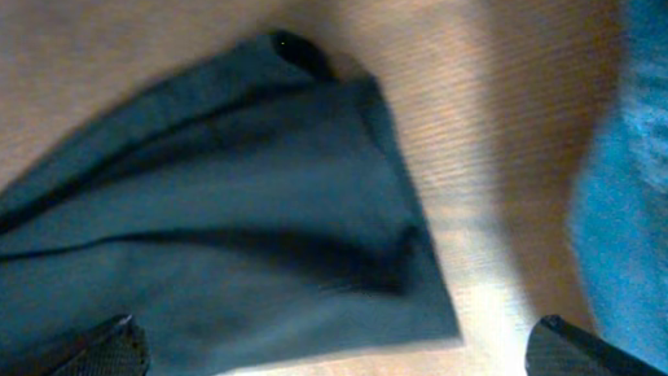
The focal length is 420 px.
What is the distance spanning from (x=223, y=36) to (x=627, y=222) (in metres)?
0.158

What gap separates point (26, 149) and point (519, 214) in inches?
9.20

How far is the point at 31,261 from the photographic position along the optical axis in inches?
8.71

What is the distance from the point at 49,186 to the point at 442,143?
19.2cm

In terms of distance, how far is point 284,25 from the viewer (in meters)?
0.167

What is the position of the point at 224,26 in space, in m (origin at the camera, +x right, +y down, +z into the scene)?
(-0.045, -0.066, 0.172)

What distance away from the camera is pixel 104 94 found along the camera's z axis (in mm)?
191

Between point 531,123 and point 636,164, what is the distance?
0.055m

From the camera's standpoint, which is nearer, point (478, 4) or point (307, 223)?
point (478, 4)

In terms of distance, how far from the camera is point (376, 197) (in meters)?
0.178

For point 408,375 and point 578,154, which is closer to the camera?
point 578,154

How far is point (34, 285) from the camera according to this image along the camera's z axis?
226 millimetres

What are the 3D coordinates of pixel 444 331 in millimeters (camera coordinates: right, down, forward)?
(50, 64, 188)

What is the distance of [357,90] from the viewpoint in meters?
0.167

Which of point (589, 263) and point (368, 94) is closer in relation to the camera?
point (589, 263)

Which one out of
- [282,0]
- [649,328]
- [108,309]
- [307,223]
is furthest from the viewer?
[108,309]

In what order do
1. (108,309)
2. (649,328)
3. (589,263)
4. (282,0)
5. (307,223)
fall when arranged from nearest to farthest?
(649,328), (589,263), (282,0), (307,223), (108,309)

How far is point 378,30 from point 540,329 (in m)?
0.118

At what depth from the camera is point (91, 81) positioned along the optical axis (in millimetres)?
191

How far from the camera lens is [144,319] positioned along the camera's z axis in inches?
8.63

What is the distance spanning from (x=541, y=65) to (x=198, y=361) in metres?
0.211

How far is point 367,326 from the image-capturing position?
195 mm

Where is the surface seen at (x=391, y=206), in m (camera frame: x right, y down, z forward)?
(0.024, 0.008, 0.177)
